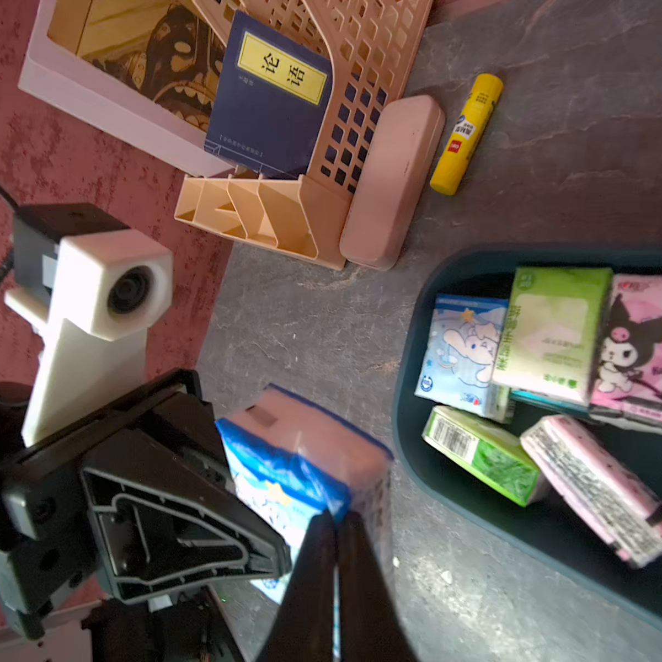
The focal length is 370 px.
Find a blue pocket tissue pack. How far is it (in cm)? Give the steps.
Pixel: (465, 318)
Edges: (462, 409), (487, 298)
Apparent size = √((487 − 462)² + (409 − 298)²) = 114 px
Real size ≈ 7.2 cm
Depth = focal length × real size / apparent size = 370 × 7.2 / 114 = 23.4 cm
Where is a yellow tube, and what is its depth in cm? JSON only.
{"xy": [487, 86], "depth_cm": 32.5}
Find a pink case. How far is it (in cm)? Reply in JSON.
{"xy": [410, 125], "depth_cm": 37.0}
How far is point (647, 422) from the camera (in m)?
0.184
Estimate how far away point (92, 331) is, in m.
0.129
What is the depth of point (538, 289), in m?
0.231
